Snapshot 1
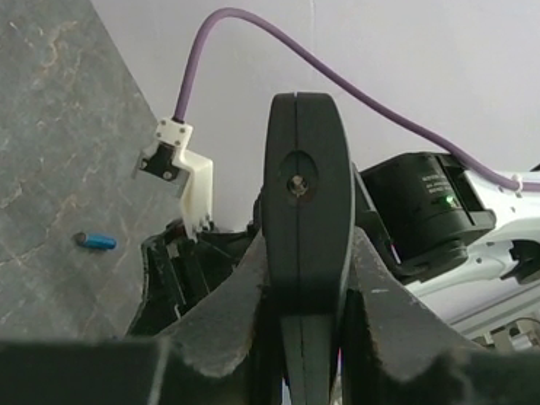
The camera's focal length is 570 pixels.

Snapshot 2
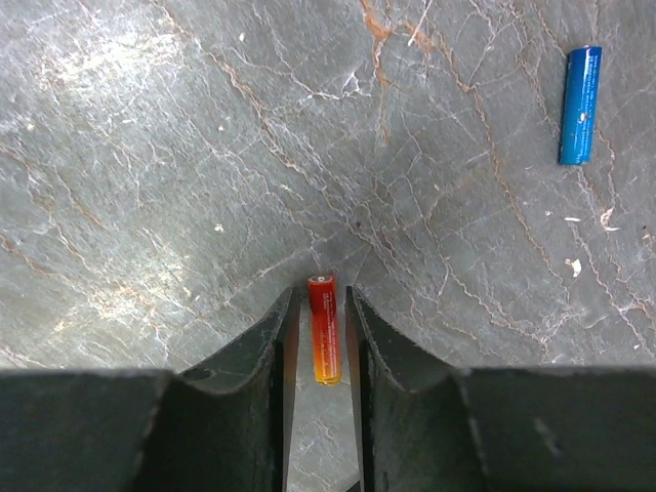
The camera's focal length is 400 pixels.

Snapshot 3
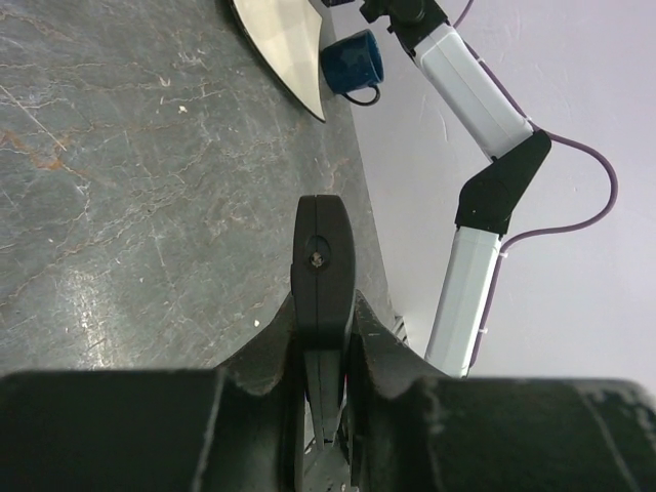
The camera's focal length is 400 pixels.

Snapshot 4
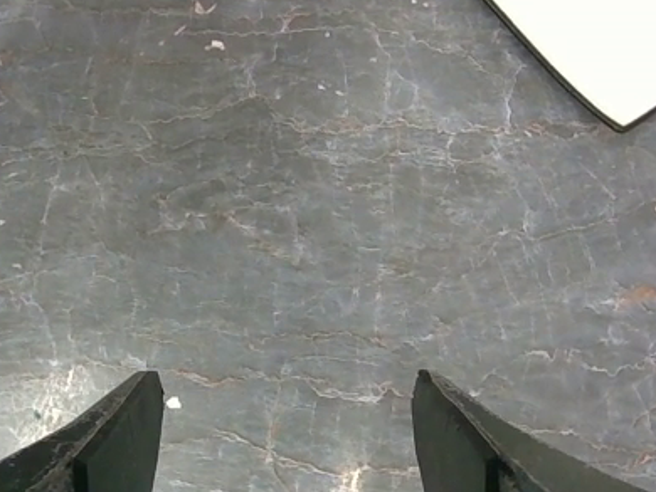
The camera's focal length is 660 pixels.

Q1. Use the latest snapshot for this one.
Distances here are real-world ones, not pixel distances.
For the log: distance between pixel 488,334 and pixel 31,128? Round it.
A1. 28 cm

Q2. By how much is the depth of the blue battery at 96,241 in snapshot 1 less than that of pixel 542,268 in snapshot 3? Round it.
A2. 25 cm

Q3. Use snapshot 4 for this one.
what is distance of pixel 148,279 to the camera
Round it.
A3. 35 cm

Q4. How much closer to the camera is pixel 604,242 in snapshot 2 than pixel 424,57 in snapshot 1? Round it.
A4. 60 cm

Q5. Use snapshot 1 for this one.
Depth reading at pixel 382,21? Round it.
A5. 77 cm

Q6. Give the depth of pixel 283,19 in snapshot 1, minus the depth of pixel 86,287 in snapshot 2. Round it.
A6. 64 cm

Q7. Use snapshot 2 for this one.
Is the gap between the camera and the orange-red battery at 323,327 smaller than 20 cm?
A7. yes

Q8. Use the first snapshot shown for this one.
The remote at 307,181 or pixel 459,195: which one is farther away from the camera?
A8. pixel 459,195

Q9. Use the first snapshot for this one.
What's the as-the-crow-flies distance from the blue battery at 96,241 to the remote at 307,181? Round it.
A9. 44 cm

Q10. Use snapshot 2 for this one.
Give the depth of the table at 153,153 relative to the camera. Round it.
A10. 13 cm

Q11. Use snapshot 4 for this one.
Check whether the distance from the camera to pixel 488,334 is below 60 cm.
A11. yes

